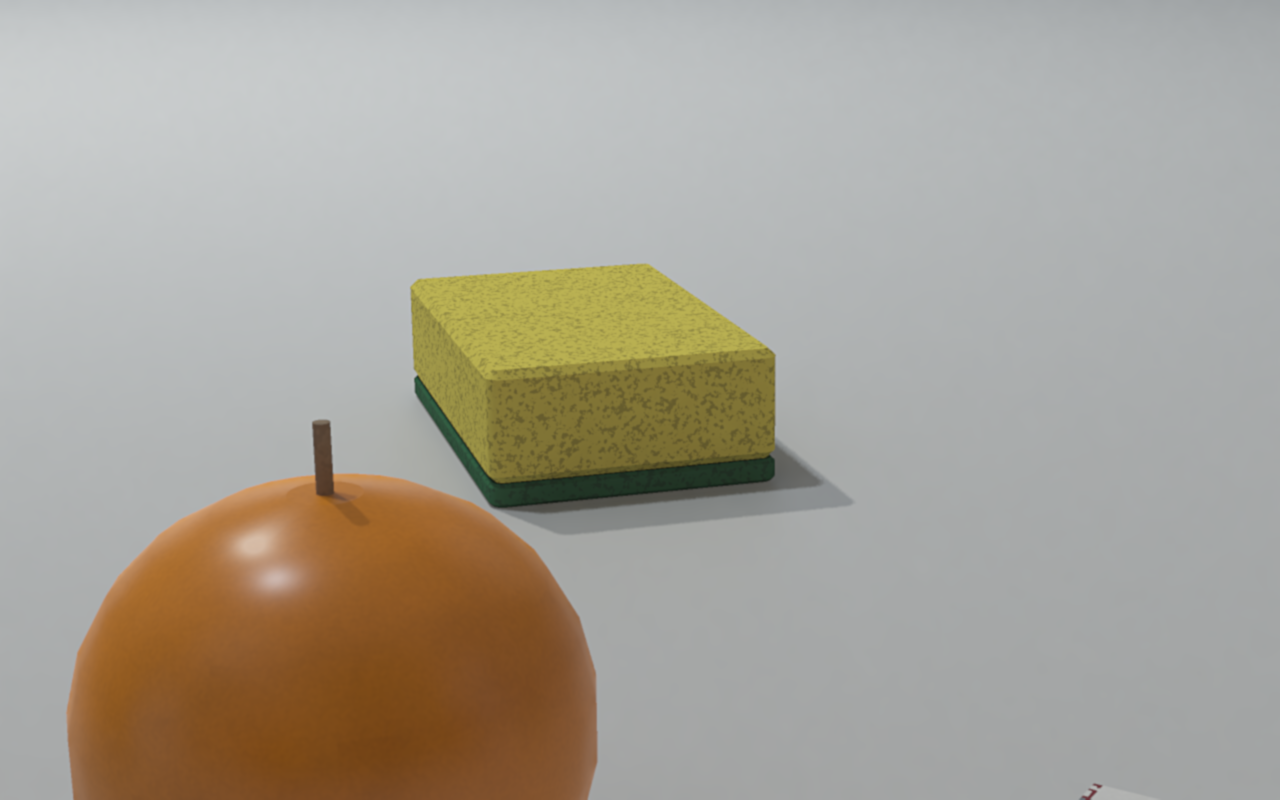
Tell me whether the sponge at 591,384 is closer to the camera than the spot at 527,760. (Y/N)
N

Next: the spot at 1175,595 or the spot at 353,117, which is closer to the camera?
the spot at 1175,595

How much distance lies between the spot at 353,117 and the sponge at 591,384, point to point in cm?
about 72.5 centimetres

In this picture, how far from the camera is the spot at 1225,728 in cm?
about 35.9 centimetres

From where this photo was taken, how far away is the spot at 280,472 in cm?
about 51.2 centimetres

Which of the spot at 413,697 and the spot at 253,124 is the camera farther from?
the spot at 253,124

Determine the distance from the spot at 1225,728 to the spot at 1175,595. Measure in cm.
about 6.6 centimetres

